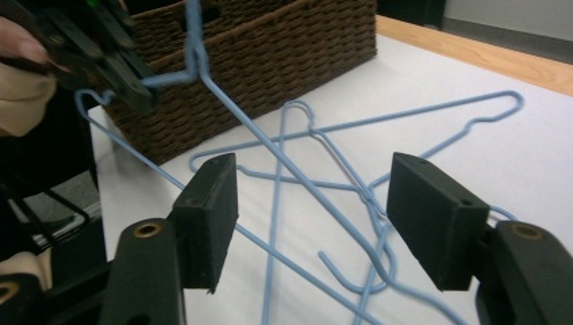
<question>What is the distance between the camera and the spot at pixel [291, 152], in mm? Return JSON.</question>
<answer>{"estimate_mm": 348}</answer>
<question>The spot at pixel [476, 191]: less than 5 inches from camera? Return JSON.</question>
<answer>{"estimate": false}</answer>
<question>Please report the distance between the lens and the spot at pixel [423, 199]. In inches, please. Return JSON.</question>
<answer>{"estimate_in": 3.3}</answer>
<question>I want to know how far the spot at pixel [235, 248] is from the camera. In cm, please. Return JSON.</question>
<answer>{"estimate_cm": 27.4}</answer>
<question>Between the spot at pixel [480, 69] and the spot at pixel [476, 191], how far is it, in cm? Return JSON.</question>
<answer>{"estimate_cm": 20.7}</answer>
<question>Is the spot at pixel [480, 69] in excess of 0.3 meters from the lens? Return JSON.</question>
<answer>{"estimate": true}</answer>
